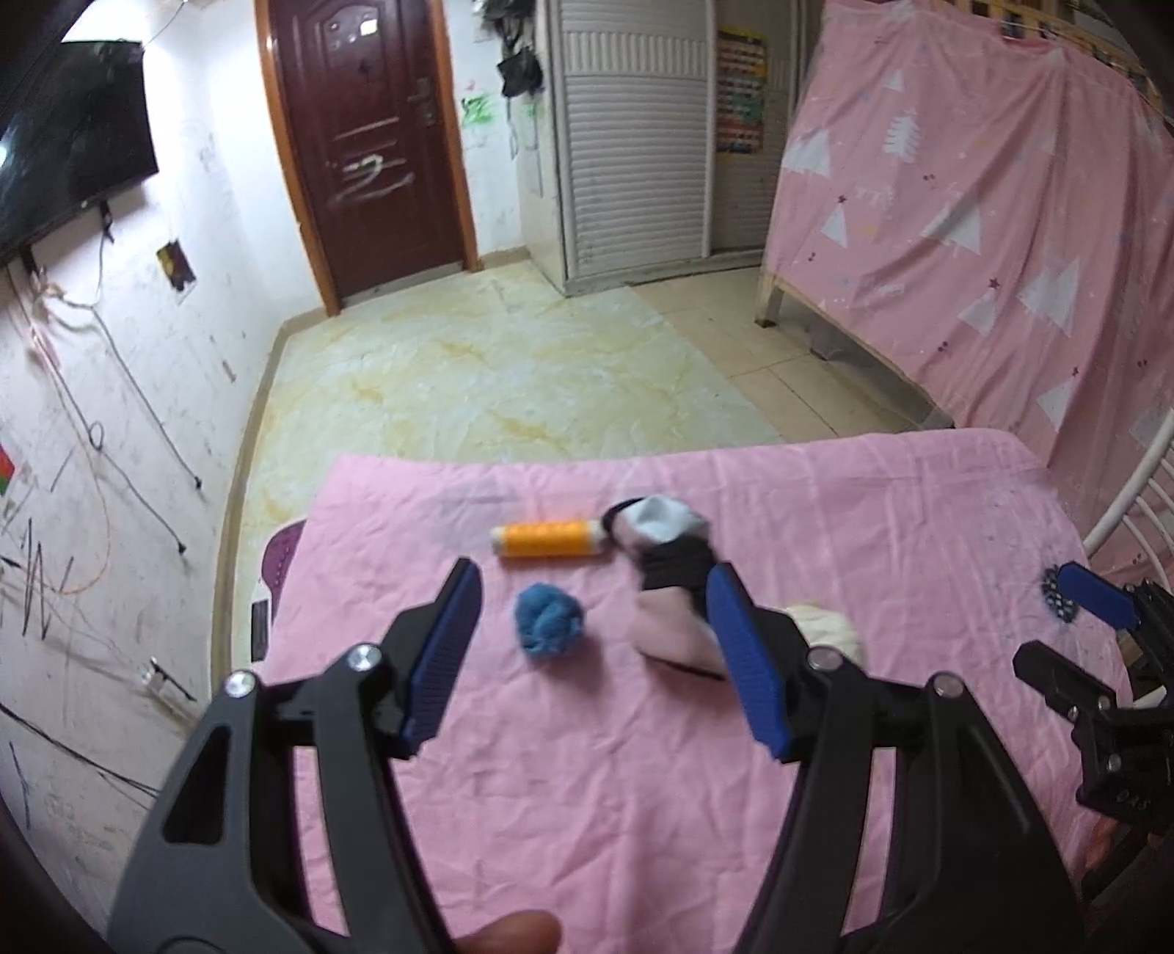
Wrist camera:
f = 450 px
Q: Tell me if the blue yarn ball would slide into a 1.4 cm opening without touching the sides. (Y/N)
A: N
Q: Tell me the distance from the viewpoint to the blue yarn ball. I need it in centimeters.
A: 17.9 cm
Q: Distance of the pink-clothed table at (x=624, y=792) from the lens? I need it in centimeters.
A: 15.3 cm
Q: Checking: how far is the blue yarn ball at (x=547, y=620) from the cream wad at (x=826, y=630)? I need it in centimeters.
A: 11.6 cm
